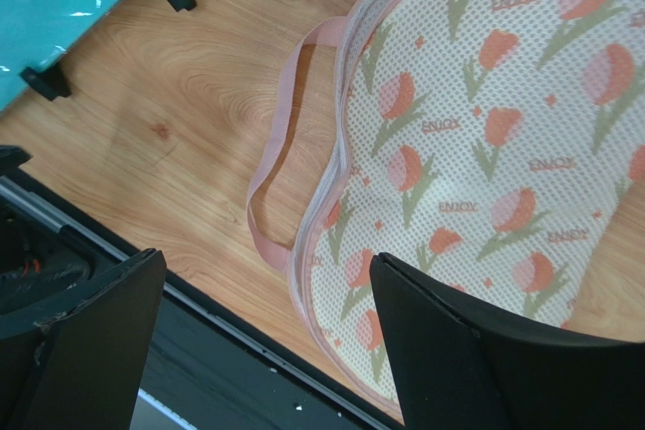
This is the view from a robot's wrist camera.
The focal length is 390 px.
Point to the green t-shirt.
Can't see any green t-shirt.

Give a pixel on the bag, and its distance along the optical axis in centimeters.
column 500, row 161, 23.3 centimeters

